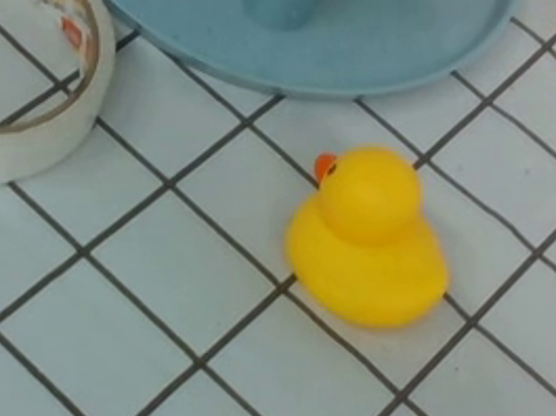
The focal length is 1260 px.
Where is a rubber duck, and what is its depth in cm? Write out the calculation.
Pixel: (364, 248)
Edges: (334, 158), (389, 326)
Span in pixels = √((389 - 334)² + (326 - 158)²) = 177 px
Real span ≈ 5.2 cm
Depth = focal length · real span / span in pixels = 1260 · 5.2 / 177 = 37.0 cm
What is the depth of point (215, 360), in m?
0.364
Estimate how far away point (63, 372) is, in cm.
35.1
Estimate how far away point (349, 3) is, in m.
0.441
